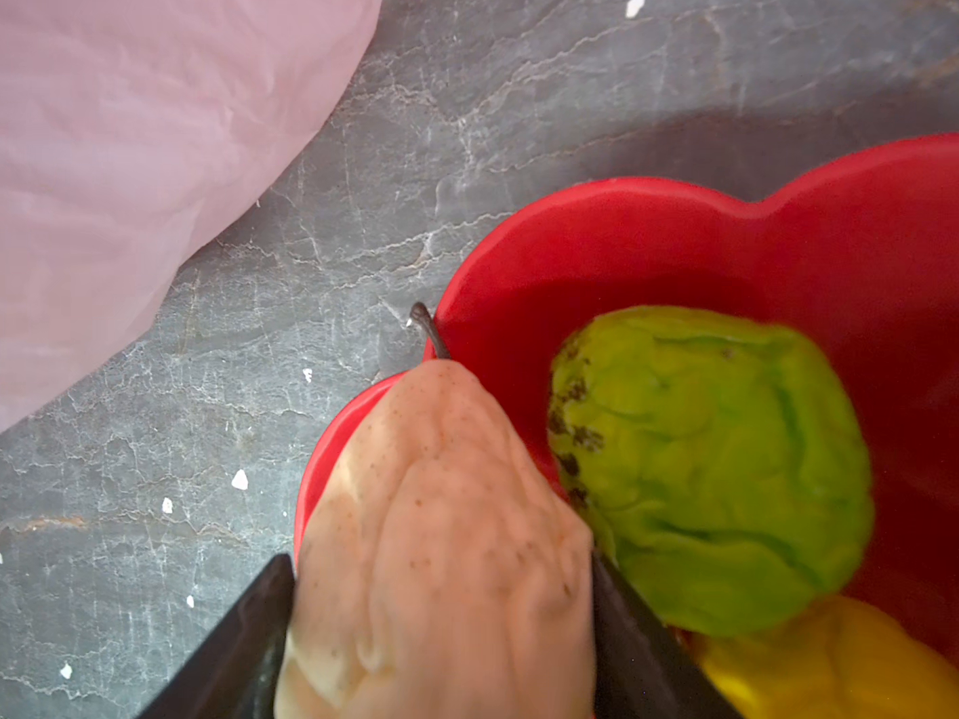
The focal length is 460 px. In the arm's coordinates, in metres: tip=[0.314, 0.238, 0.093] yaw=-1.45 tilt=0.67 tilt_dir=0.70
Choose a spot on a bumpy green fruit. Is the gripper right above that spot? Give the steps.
Bumpy green fruit: pixel (707, 443)
Spot straight below the gripper: (427, 585)
Gap right in the picture ≈ 0.054 m
Gap up in the picture ≈ 0.028 m
Picture right, in the arm's axes = (cos(yaw), sin(yaw)) = (cos(-1.45), sin(-1.45)) = (0.121, -0.993)
Picture up, in the arm's axes = (-sin(yaw), cos(yaw)) = (0.993, 0.121)
Move = gap right × picture right + gap up × picture up = 0.054 × (0.121, -0.993) + 0.028 × (0.993, 0.121) = (0.034, -0.050) m
Target = tip + move = (0.314, 0.238) + (0.034, -0.050) = (0.348, 0.188) m
Distance to move = √(0.034² + (-0.050)²) = 0.060 m
Lined up (within 0.02 m)? 0.060 ≥ 0.02, so no
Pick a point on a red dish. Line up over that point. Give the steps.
Red dish: pixel (915, 254)
Spot straight below the gripper: (427, 585)
Gap right in the picture ≈ 0.101 m
Gap up in the picture ≈ 0.065 m
Picture right, in the arm's axes = (cos(yaw), sin(yaw)) = (cos(-1.45), sin(-1.45)) = (0.121, -0.993)
Picture up, in the arm's axes = (-sin(yaw), cos(yaw)) = (0.993, 0.121)
Move = gap right × picture right + gap up × picture up = 0.101 × (0.121, -0.993) + 0.065 × (0.993, 0.121) = (0.077, -0.092) m
Target = tip + move = (0.314, 0.238) + (0.077, -0.092) = (0.391, 0.146) m
Distance to move = √(0.077² + (-0.092)²) = 0.120 m
Already lined up (within 0.02 m)? 0.120 ≥ 0.02, so no
